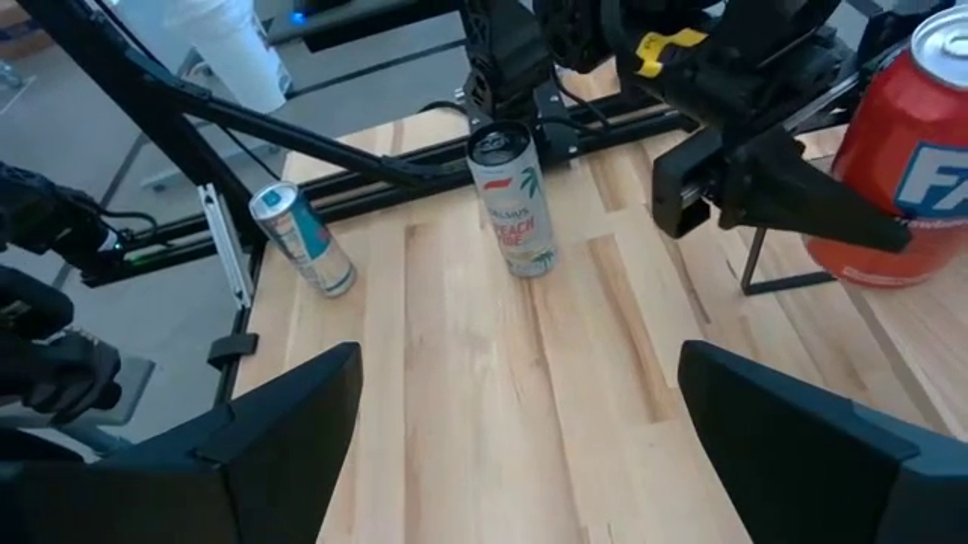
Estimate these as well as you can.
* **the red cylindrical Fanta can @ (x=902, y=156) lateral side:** Right.
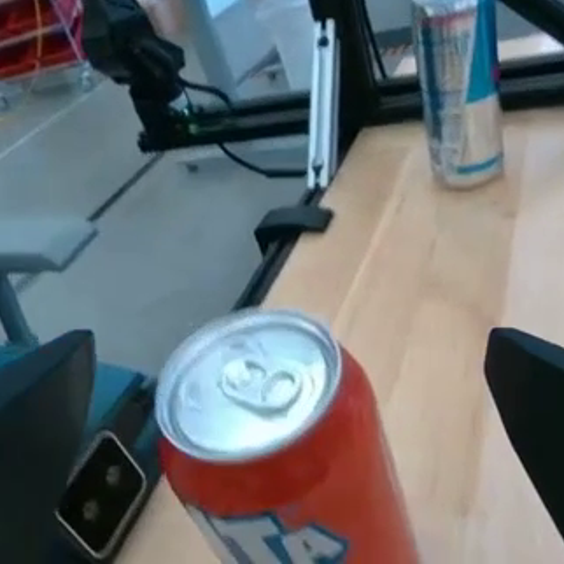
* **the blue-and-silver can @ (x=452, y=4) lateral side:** Right.
